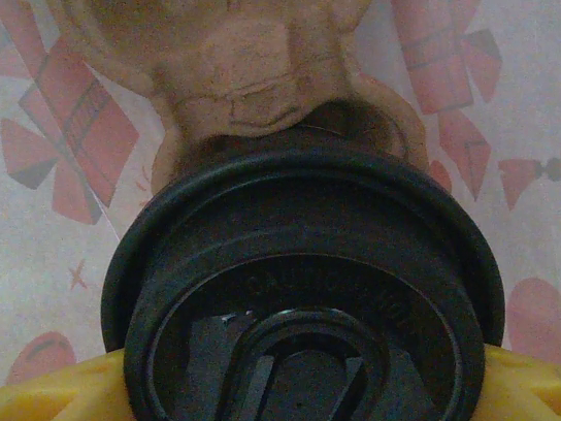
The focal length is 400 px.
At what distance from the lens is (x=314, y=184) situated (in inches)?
3.08

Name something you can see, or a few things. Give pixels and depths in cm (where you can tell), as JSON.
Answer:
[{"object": "pulp carrier", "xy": [256, 58]}, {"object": "coffee", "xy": [302, 274], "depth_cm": 6.9}]

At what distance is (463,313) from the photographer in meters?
0.07

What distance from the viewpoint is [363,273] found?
69 millimetres

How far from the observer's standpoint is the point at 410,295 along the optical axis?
70 mm

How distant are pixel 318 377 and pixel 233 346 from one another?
0.02m

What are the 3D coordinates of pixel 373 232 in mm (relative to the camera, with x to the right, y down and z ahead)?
(16, 4, 67)

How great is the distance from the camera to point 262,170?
7.8cm

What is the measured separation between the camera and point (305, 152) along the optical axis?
0.08 metres

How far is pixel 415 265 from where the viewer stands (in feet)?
0.22

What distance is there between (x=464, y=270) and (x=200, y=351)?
5.8 centimetres

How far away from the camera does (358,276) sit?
0.227ft

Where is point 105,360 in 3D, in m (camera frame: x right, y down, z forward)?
(-0.036, 0.031, 0.083)

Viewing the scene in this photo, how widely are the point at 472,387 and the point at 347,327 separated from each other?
30 millimetres

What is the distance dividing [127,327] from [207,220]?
0.123ft
